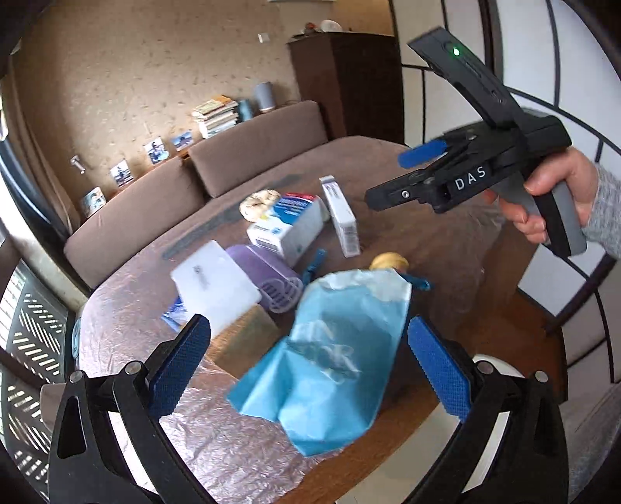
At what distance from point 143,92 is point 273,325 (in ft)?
5.51

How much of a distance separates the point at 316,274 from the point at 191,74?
1.68 metres

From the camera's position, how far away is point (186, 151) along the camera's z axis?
4.039ft

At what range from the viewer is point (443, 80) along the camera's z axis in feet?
2.44

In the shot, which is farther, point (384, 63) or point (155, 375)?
point (384, 63)

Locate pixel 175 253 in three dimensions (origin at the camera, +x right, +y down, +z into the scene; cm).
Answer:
(-20.3, 0.0, 32.3)

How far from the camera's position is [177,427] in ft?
0.48

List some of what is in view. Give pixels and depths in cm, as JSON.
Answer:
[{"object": "beige crumpled wad", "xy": [258, 200], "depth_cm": 32.5}, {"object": "crumpled light-blue plastic bag", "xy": [334, 349], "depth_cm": 12.8}, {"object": "flat white box", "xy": [214, 283], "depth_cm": 15.9}, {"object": "ribbed purple plastic container", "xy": [268, 271], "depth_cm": 20.7}, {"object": "long narrow white box", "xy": [342, 217], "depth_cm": 22.5}, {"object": "white-and-blue carton", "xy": [287, 229], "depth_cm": 23.5}]

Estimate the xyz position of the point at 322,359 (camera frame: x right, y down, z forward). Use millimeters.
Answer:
(8, 60, 126)

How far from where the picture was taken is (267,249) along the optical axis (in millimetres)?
248

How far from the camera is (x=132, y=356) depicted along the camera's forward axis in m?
0.20

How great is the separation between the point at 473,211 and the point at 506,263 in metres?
0.09

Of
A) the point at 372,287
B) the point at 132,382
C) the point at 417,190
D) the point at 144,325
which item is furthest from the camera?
the point at 144,325

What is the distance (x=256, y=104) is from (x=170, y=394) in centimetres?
187.6

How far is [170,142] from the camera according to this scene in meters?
1.25

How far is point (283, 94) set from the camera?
5.214ft

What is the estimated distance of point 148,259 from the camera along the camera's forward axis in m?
0.33

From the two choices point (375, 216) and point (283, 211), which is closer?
point (283, 211)
